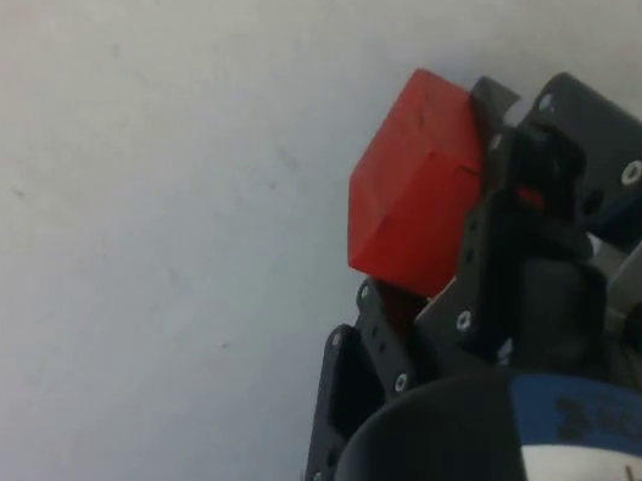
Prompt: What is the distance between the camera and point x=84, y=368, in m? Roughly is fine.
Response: 0.43 m

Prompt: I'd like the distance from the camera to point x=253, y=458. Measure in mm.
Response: 467 mm

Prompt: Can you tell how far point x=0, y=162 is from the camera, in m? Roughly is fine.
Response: 0.35 m

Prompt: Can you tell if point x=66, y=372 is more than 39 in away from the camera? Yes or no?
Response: no

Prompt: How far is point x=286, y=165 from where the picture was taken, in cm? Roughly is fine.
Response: 33 cm

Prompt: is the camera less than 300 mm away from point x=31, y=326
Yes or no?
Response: no

